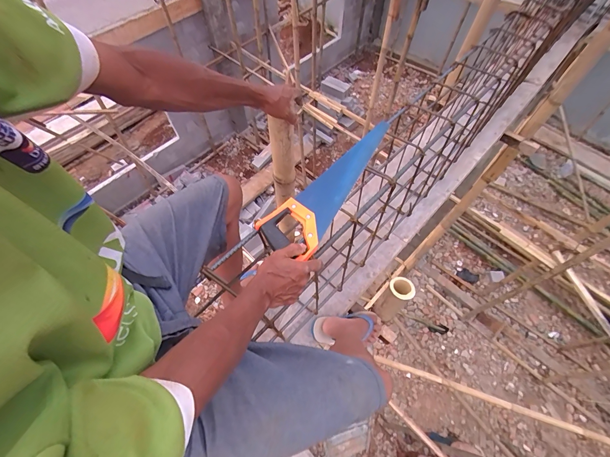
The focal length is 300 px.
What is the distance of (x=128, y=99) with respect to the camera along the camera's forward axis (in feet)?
1.290

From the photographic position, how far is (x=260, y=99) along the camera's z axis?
58.9 cm

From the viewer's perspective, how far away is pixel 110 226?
1.096ft

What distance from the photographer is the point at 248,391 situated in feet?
1.387

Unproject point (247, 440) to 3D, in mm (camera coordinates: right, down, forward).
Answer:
(-74, 273, 389)

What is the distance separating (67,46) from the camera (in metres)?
0.286

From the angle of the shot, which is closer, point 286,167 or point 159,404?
point 159,404

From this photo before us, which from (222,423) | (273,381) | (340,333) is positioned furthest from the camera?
(340,333)

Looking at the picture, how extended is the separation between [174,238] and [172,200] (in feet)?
0.282

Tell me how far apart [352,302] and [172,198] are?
692 millimetres

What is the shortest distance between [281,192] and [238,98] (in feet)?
1.343

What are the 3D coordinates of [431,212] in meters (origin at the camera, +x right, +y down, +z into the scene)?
(0.517, -0.067, 1.237)

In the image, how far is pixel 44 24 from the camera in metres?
0.269

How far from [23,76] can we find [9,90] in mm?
17

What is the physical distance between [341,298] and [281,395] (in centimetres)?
63.9

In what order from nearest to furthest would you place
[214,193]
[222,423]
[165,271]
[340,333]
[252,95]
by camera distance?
[222,423]
[165,271]
[252,95]
[214,193]
[340,333]

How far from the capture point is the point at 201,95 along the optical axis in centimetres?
46.6

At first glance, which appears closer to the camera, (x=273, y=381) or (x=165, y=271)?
(x=273, y=381)

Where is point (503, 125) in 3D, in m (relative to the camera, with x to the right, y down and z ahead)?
(1.024, -0.533, 1.564)

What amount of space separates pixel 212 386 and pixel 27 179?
238mm

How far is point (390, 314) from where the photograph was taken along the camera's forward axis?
39.58 inches

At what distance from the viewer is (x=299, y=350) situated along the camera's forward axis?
0.517 metres

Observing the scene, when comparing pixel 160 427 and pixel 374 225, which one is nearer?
pixel 160 427
